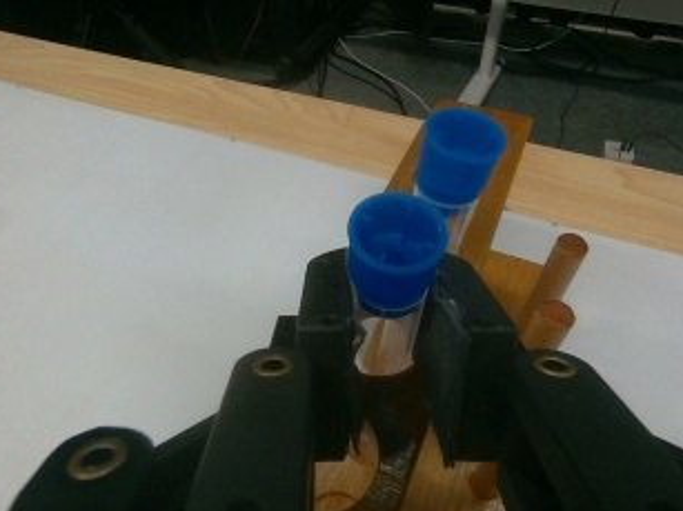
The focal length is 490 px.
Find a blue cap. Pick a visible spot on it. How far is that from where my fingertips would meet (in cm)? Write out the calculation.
Where the fingertips would meet: at (375, 294), depth ~ 11.2 cm
Blue cap: at (399, 238), depth ~ 7.4 cm
Forward = object depth - fingertip depth = 7.4 - 11.2 = -3.8 cm
Right of the fingertips ~ 0.1 cm
Down from the fingertips ~ -1.1 cm
Distance = sqrt(forward**2 + right**2 + down**2) = sqrt((-3.8)**2 + 0.1**2 + (-1.1)**2) = 4.0 cm
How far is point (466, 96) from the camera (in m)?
1.46
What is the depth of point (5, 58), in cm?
44.9
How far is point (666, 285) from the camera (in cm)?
22.4
